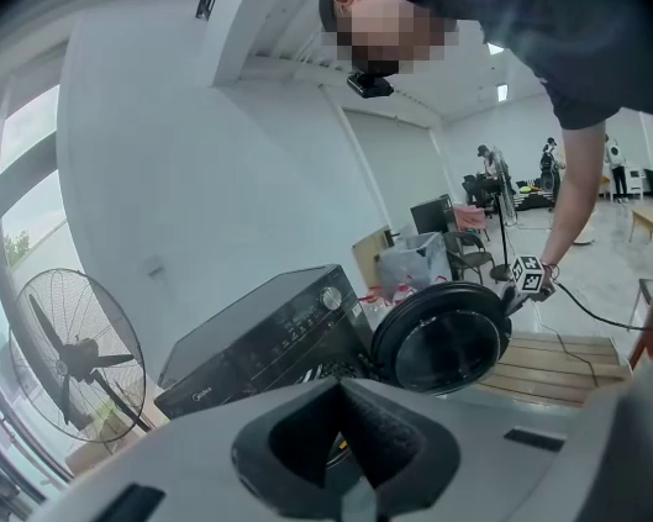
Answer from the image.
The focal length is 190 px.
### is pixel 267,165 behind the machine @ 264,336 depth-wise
yes

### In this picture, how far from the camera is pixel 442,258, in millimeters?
about 1622 mm

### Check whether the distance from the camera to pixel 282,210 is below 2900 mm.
yes

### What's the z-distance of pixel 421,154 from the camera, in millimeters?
about 3287 mm

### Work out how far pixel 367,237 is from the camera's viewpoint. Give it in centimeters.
about 179.1 cm

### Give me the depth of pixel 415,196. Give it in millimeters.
about 2849 mm

